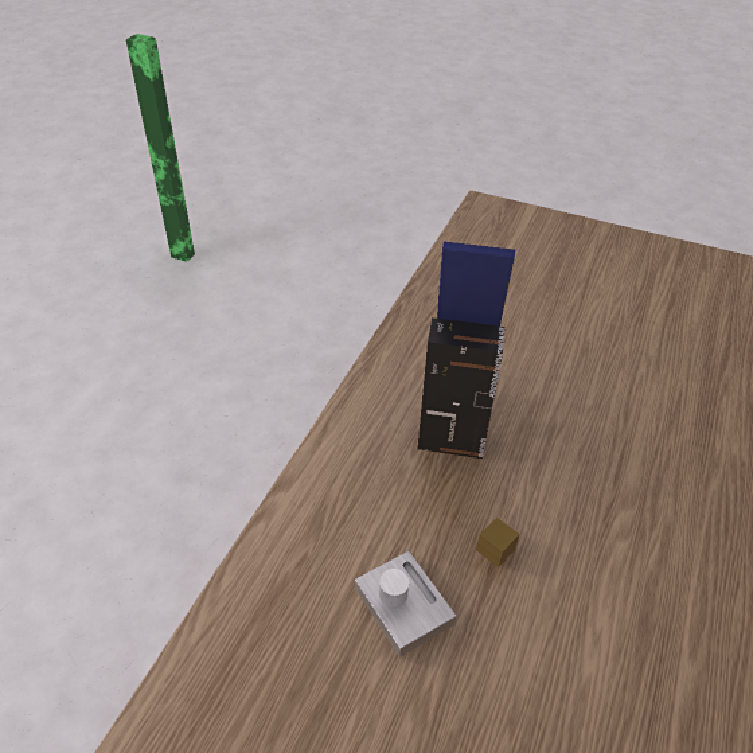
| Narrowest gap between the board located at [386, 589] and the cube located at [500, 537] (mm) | 54 |
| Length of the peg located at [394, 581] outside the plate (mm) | 18 |
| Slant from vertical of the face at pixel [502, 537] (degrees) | 89 |
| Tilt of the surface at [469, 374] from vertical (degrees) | 0 |
